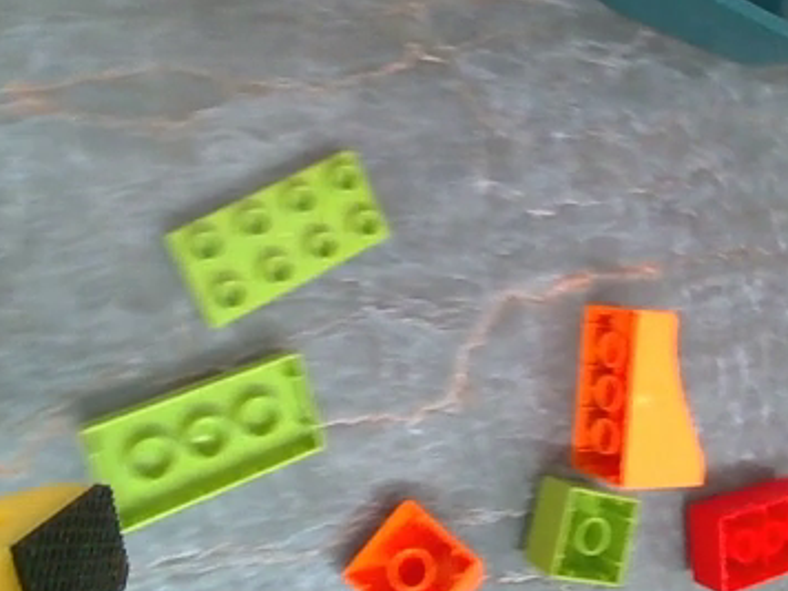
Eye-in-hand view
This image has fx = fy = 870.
> Scanning the image right to left, which of the red brick @ (762,530) or the small green square @ (583,530) would the arm reach last? Format: JSON
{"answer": "the small green square"}
> Bucketing x into two bins where bin 0 is the left half, which does the orange wedge fall in, column 0 or column 1? Format: JSON
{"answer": "column 1"}
> Moving sideways at a steady speed, the small green square @ (583,530) would exit the picture slowest by heading which way, left or right? Format: JSON
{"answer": "left"}
> If the orange wedge were shoved straight away from the orange square @ (412,567), which way would it slide in the camera's view, left or right? Format: JSON
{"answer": "right"}
> If the red brick @ (762,530) rolls and bumps the orange square @ (412,567), does the orange square @ (412,567) get pushed left or right as the camera sees it? Format: JSON
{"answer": "left"}
> In a Cartesian frame with y pointing up over the image, would subtracting the y of the red brick @ (762,530) from the y of the orange wedge give a negative or positive number? Format: JSON
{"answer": "positive"}
